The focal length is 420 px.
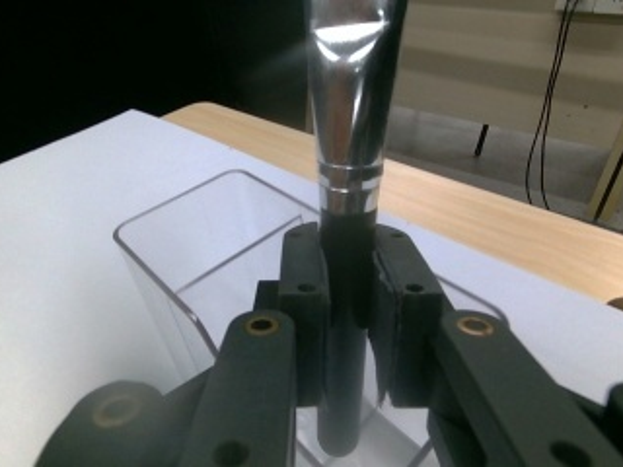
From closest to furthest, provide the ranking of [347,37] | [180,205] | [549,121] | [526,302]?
1. [347,37]
2. [180,205]
3. [526,302]
4. [549,121]

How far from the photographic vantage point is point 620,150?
1.162 metres

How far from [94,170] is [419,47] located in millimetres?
1194

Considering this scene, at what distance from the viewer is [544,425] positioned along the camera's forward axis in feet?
0.153

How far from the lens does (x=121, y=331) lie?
247 mm

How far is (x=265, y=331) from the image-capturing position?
0.065 meters

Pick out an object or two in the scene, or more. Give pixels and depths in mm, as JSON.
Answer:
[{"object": "makeup brush", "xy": [347, 183], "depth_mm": 73}]

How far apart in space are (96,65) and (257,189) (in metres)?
0.756

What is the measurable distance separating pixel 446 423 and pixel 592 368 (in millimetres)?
185

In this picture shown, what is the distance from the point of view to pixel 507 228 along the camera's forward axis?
329 mm

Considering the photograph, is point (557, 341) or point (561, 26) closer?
point (557, 341)

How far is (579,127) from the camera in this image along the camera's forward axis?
1184 millimetres

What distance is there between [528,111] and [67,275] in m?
1.297

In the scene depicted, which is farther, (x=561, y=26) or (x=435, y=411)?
(x=561, y=26)

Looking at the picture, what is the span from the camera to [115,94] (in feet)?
2.676

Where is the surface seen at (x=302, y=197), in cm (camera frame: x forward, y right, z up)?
(34.0, -0.7, 2.9)

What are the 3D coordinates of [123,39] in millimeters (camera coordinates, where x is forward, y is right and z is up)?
(789, -356, 367)

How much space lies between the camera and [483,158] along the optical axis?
5.469 ft
